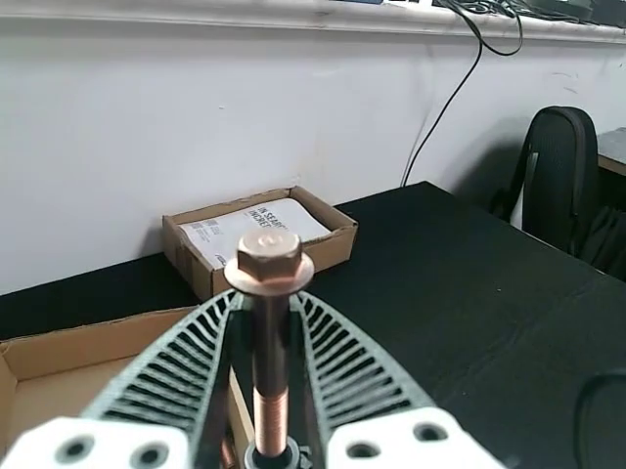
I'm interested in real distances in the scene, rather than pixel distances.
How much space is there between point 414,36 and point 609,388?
1.686ft

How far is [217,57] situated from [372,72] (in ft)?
0.824

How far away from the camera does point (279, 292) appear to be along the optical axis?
0.371 feet

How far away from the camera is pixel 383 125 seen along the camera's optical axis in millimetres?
702

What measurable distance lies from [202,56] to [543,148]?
2.506 feet

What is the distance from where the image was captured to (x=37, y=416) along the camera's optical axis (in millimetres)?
298

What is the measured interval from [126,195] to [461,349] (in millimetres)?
375

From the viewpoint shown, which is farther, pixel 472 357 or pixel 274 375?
pixel 472 357

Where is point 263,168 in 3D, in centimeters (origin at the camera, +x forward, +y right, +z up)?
(57.3, -5.2, 7.6)

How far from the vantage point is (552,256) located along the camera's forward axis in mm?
679

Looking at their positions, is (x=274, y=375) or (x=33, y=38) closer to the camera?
(x=274, y=375)

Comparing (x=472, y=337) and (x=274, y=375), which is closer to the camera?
(x=274, y=375)

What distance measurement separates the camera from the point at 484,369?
17.17 inches

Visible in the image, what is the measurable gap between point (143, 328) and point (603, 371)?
463mm

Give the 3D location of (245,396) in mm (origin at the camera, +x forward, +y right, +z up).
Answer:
(351, -47, -133)

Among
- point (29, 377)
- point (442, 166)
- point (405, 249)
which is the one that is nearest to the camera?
point (29, 377)

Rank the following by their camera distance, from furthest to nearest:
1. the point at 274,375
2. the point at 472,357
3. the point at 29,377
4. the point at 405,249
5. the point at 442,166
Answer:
the point at 442,166
the point at 405,249
the point at 472,357
the point at 29,377
the point at 274,375

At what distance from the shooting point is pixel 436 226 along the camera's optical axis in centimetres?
70.1

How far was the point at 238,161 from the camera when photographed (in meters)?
0.536

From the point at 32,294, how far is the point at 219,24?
0.320 m

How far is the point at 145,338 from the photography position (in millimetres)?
353

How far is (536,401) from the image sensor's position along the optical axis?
41.4 centimetres

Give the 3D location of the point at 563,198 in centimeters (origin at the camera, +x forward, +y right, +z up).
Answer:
(92.8, 54.0, 6.0)
